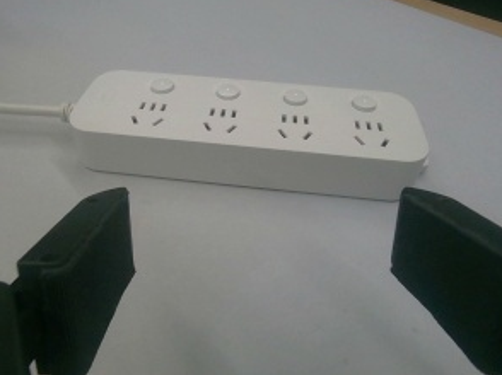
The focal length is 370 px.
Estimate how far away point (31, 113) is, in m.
0.237
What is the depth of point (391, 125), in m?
0.214
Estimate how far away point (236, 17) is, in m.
0.394
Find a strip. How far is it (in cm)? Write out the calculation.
Location: (248, 135)
Edges: (68, 117), (427, 150)
Size in pixels = √((427 − 68)² + (150 − 117)²) = 361 px
Actual size ≈ 20.0 cm
Depth = focal length × actual size ÷ size in pixels = 370 × 20.0 ÷ 361 = 20.5 cm
